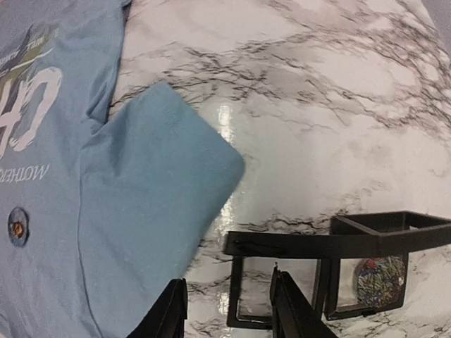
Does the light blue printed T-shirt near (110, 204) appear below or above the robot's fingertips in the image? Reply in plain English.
The light blue printed T-shirt near (110, 204) appears above the robot's fingertips in the image.
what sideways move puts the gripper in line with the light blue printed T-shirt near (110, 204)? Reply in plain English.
The arm's lateral step to align the jaws with the light blue printed T-shirt is 90 millimetres left.
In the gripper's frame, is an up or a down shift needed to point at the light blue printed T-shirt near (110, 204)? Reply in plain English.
In the tool frame, the vertical direction toward the light blue printed T-shirt near (110, 204) is down.
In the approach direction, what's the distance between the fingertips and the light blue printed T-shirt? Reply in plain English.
Measured along the approach axis, the fingertips are short of the light blue printed T-shirt by 90 millimetres.
